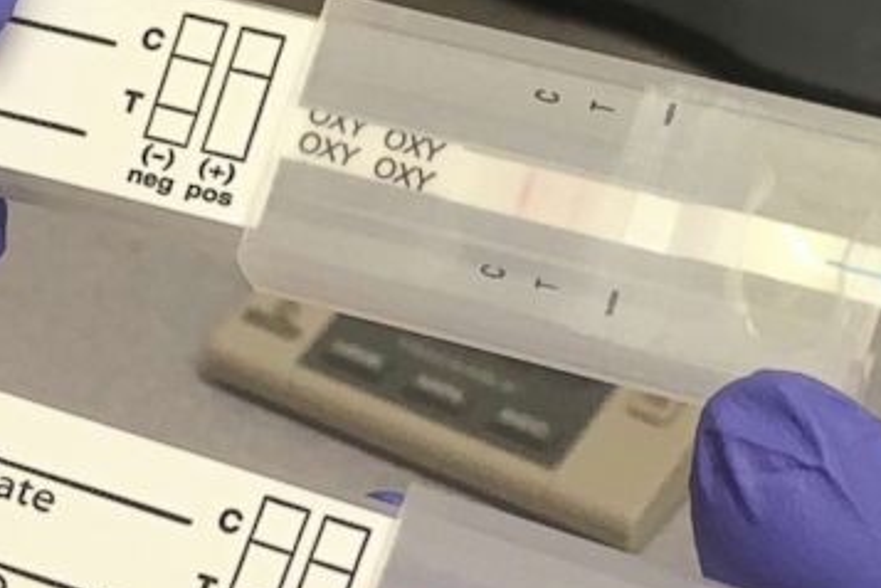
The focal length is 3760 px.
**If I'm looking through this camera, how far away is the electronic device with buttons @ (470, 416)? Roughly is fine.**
498 mm

